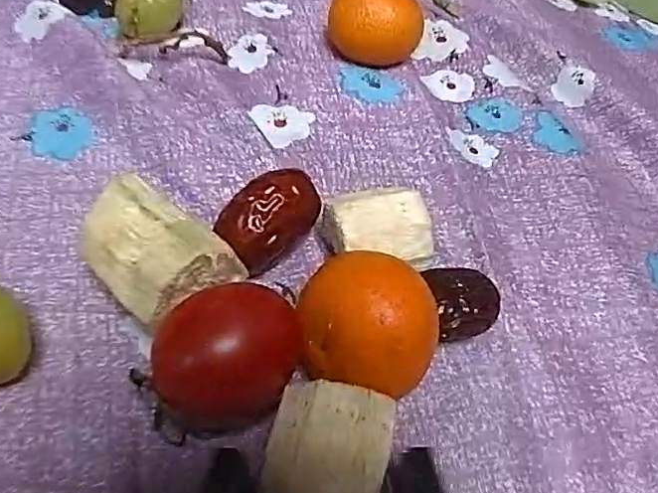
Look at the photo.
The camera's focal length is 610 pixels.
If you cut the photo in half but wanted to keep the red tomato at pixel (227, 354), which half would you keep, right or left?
Left
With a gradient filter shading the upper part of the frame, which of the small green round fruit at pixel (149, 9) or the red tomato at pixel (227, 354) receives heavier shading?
The small green round fruit
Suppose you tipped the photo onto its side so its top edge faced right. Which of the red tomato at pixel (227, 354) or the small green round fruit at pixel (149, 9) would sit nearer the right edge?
The small green round fruit
